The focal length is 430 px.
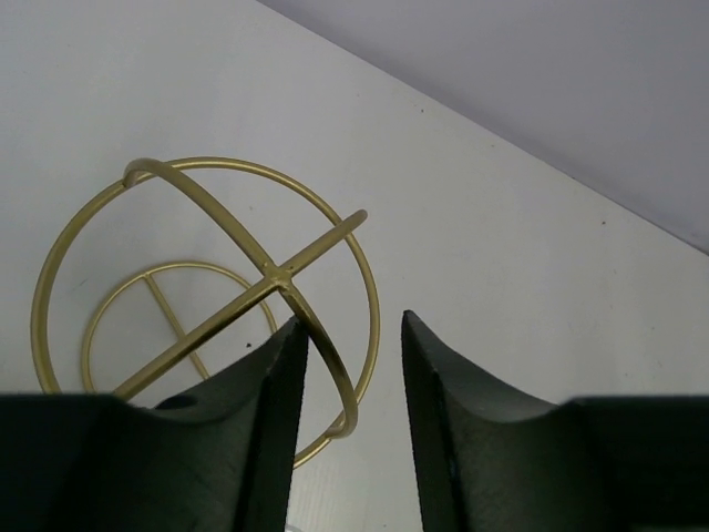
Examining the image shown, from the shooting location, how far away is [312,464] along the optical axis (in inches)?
14.33

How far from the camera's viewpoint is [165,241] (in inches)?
13.75

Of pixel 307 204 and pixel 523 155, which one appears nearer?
pixel 307 204

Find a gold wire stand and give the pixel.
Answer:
[211,276]

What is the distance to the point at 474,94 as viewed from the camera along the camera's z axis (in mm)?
508

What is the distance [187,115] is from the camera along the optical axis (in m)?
0.380

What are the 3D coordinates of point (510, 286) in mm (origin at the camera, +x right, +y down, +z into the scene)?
(180, 20, 513)

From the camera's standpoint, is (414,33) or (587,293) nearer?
(414,33)

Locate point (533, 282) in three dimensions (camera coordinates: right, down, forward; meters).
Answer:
(0.217, 0.016, 0.534)

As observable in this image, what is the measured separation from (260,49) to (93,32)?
0.472 feet

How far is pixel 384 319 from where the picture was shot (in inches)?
16.73

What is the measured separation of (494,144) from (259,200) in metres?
0.326

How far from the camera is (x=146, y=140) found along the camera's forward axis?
35.9cm

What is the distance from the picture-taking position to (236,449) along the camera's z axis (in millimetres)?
62

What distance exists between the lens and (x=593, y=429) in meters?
0.035

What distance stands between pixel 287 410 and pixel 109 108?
354 millimetres

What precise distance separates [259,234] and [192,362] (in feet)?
0.401

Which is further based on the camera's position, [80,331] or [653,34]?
[653,34]
